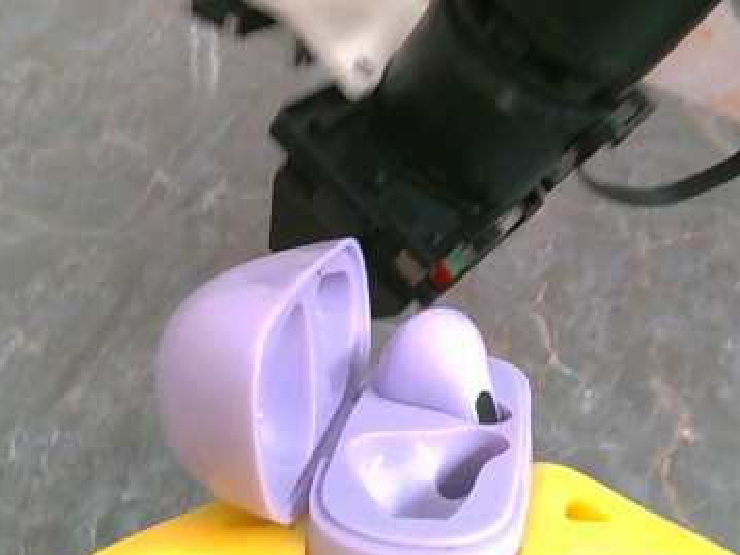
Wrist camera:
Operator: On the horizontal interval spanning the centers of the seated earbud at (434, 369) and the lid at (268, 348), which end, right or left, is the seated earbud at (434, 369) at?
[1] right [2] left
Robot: 1
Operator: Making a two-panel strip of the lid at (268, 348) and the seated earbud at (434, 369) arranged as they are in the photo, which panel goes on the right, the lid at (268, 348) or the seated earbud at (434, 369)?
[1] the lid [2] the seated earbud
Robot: 2
